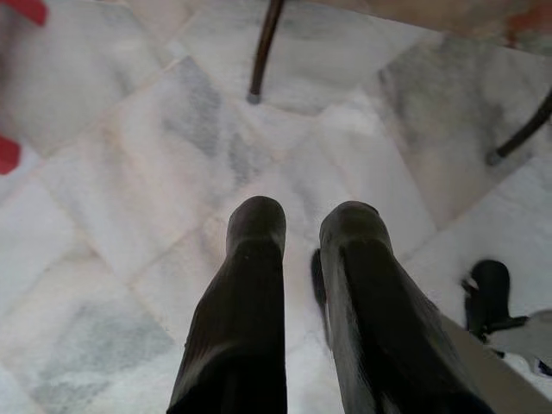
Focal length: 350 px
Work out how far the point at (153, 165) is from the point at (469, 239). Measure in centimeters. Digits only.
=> 61
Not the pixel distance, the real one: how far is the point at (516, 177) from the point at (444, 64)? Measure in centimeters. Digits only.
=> 26
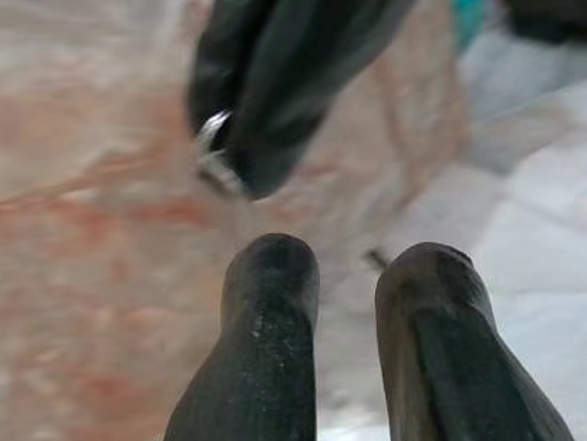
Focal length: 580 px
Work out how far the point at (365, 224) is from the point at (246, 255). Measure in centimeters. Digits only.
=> 70
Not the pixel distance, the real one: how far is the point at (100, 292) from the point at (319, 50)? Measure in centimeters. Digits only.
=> 46
